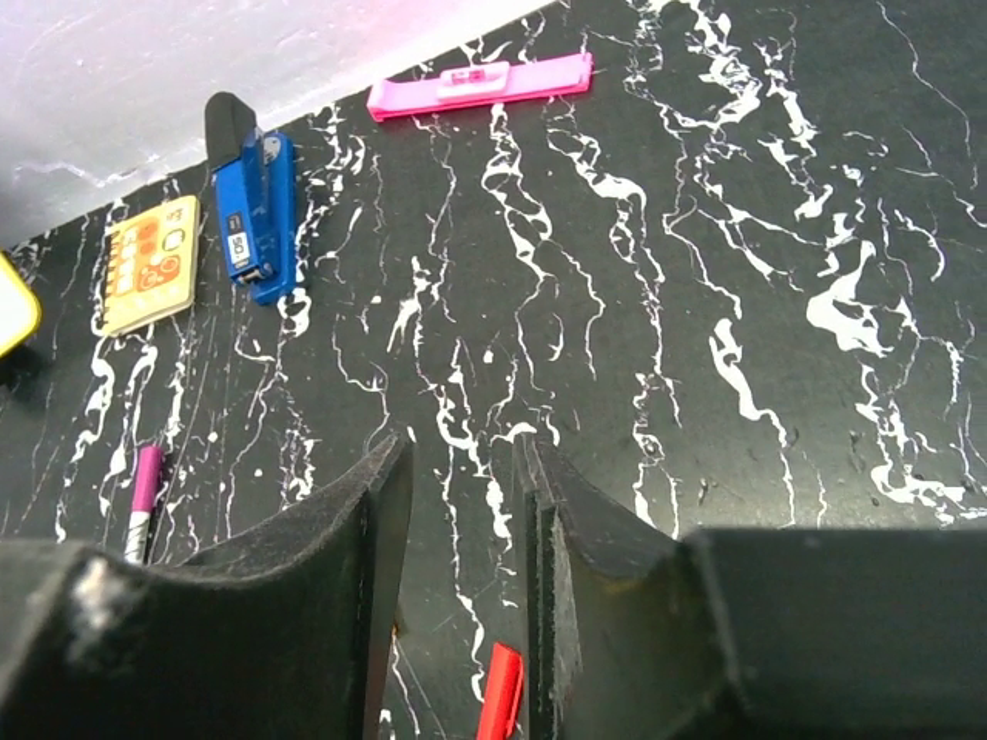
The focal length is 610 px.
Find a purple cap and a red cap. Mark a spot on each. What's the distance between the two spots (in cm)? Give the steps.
Purple cap: at (148, 461), depth ≈ 38.1 cm
Red cap: at (505, 682), depth ≈ 25.9 cm
Offset in the image plane ≈ 23.6 cm
Depth offset = 38.1 - 25.9 = 12.2 cm
Straight-line distance = √(offset in the image plane² + depth offset²) = √(23.6² + 12.2²) = 26.6 cm
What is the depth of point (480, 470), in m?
0.31
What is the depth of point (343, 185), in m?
0.43
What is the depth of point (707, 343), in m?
0.29
